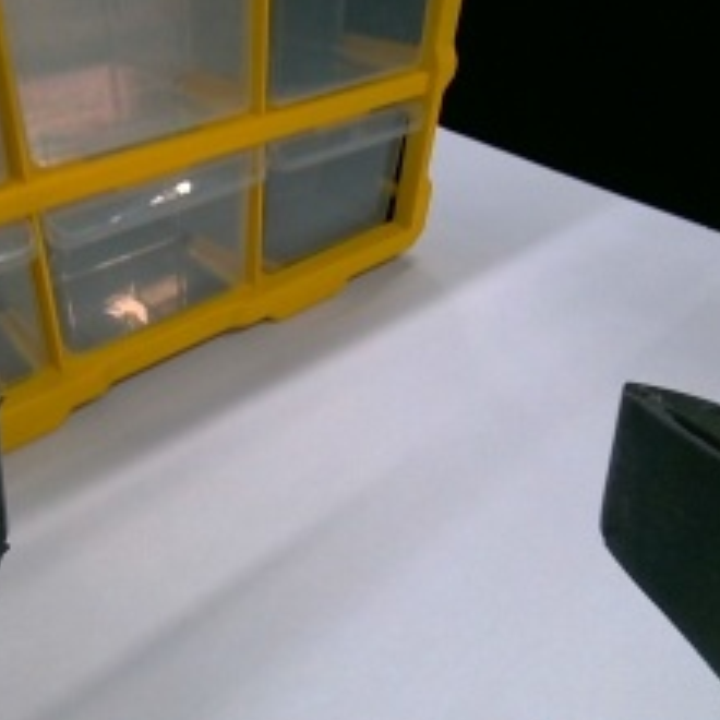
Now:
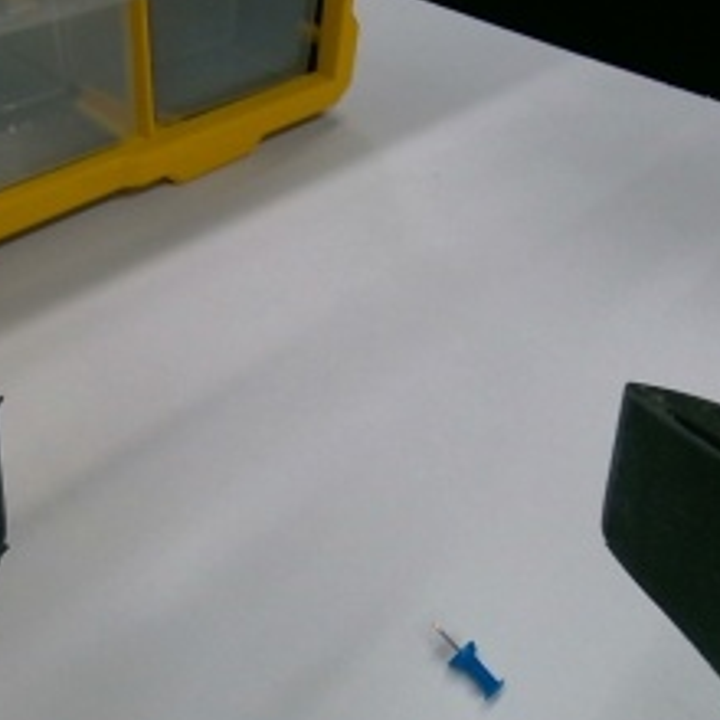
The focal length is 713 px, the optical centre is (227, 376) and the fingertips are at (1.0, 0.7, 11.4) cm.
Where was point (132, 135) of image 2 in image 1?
[241, 283]
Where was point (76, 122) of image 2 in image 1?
[201, 277]
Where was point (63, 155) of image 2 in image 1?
[187, 303]
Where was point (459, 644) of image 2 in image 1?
out of view
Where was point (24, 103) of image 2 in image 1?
[163, 267]
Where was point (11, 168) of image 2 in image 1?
[147, 317]
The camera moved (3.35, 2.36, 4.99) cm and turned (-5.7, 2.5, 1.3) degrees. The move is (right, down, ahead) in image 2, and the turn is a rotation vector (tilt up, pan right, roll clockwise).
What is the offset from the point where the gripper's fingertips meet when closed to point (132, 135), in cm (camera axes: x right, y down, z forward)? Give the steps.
Match in image 1: (241, 283)
Lens distortion: small
With the camera's turn undone = (241, 283) rotated by (5.7, -2.5, -1.3) degrees = (207, 210)
Parallax in x = 207 - 132 = 75 px
Pixels from centre = 207 - 227 = -20 px
Depth = (focal length × move right - pixels from centre × move ahead) / parallax = (713 × 3.35 - (-20) × 4.99) / 75 = (2388.55 - (-99.8)) / 75 = 2488.35 / 75 = 33.2 cm
Right of the camera = (x - centre x) × depth / focal length = (132 - 227) × 33.2 / 713 = -4.4 cm
Down from the camera = (y - centre y) × depth / focal length = (135 - 376) × 33.2 / 713 = -11.2 cm
Offset = (right, down, depth) - fingertips = (-4.4, -11.2, 33.2) - (1.0, 0.7, 11.4) = (-5.4, -11.9, 21.8) cm
Is that point where the fingertips would close? no
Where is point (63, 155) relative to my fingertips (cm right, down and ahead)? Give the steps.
Match in image 1: (187, 303)
Lens distortion: small
With the camera's turn undone = (187, 303) rotated by (5.7, -2.5, -1.3) degrees = (152, 231)
Parallax in x = 152 - 63 = 89 px
Pixels from centre = 152 - 227 = -75 px
Depth = (focal length × move right - pixels from centre × move ahead) / parallax = (713 × 3.35 - (-75) × 4.99) / 89 = (2388.55 - (-374.25)) / 89 = 2762.8 / 89 = 31.0 cm
Right of the camera = (x - centre x) × depth / focal length = (63 - 227) × 31.0 / 713 = -7.1 cm
Down from the camera = (y - centre y) × depth / focal length = (155 - 376) × 31.0 / 713 = -9.6 cm
Offset = (right, down, depth) - fingertips = (-7.1, -9.6, 31.0) - (1.0, 0.7, 11.4) = (-8.1, -10.3, 19.6) cm
Is that point where the fingertips would close? no
